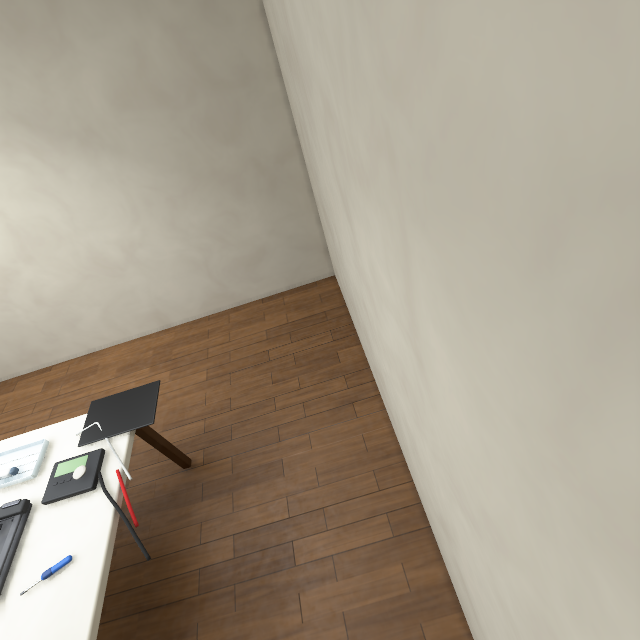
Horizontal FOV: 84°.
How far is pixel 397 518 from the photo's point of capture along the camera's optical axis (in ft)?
6.36

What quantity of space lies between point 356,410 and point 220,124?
84.31 inches

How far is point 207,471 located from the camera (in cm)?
238.3

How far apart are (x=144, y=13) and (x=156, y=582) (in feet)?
10.38

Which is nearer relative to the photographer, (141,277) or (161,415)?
(161,415)

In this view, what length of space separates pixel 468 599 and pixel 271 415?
1.57m

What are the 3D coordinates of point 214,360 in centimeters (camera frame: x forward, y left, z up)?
(305.9, 91.2, -35.0)

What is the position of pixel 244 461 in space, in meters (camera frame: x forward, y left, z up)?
(2.369, 0.506, -0.948)

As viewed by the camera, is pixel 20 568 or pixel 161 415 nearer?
pixel 20 568

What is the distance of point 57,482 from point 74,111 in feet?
6.97

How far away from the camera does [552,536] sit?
433mm

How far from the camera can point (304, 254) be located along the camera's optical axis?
3220 mm

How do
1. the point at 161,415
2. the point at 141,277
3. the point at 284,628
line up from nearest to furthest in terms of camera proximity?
the point at 284,628 < the point at 161,415 < the point at 141,277

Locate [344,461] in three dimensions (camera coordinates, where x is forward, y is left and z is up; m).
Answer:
(2.214, -0.153, -0.886)

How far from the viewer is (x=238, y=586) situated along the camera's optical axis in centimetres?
189.8

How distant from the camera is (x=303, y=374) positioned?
273.8 centimetres

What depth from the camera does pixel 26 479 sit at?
1755mm

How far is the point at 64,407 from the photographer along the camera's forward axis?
309.9 cm

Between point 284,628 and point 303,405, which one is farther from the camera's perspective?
point 303,405

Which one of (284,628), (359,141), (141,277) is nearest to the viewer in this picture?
(359,141)

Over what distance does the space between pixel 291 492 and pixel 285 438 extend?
356 mm

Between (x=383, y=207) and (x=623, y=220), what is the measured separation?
57.5 centimetres

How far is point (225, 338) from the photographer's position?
3.21 metres
